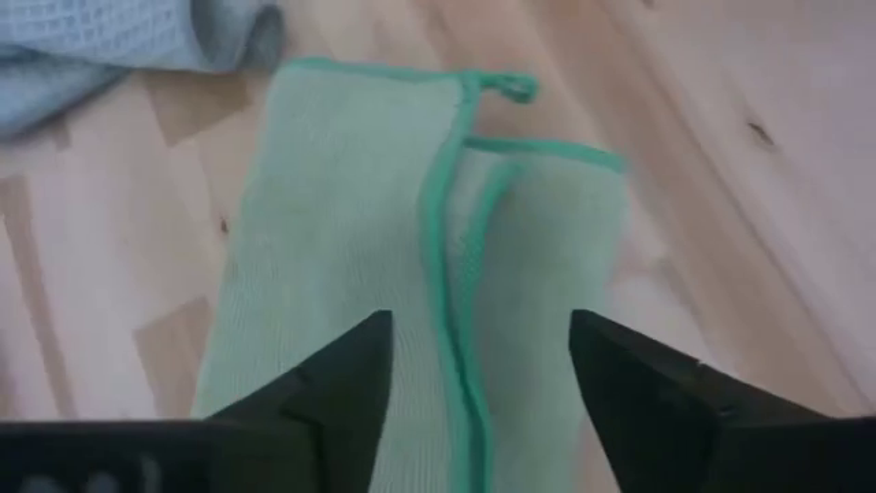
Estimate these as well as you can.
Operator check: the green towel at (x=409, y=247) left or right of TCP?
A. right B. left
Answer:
B.
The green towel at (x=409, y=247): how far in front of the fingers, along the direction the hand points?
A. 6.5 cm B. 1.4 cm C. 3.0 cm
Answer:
A.
